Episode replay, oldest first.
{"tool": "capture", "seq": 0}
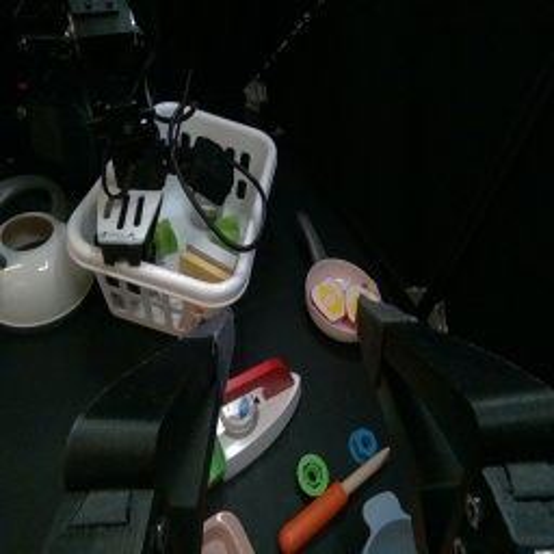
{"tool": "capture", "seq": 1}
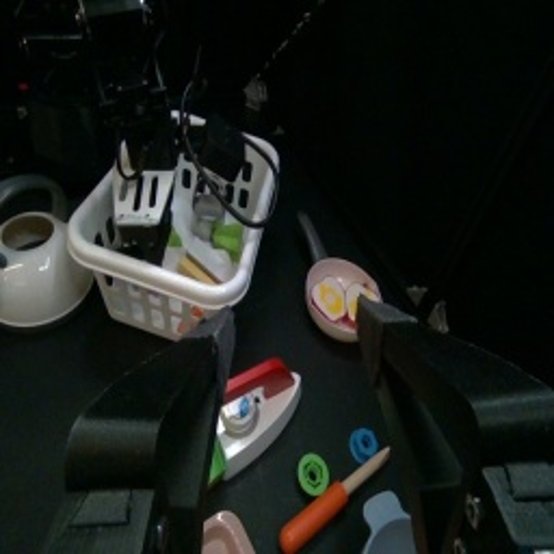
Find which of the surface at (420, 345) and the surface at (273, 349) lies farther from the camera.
The surface at (273, 349)
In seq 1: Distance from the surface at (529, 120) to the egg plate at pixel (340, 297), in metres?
0.275m
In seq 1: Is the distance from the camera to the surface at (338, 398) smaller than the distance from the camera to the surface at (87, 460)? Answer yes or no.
No
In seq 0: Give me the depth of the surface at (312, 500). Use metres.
0.358m
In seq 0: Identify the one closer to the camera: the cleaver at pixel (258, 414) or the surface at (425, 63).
The cleaver at pixel (258, 414)
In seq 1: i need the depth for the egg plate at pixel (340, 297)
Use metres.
0.490m
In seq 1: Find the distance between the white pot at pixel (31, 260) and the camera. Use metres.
0.409m
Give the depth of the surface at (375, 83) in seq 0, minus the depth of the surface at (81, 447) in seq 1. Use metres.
0.489m
